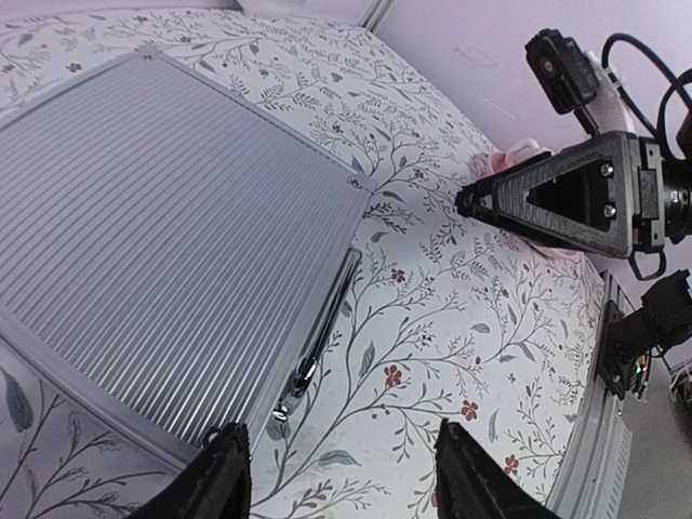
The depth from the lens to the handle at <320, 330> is 16.7 cm.
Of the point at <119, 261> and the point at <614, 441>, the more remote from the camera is the point at <614, 441>.
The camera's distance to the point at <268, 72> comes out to 38.9 cm.
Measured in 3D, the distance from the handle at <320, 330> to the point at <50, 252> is 12.3 cm.
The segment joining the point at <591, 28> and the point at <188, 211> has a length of 70.7 cm.
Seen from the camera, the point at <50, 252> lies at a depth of 11.5 cm.
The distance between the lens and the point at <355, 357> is 23.5 cm.
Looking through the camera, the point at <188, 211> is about 16.1 cm away.
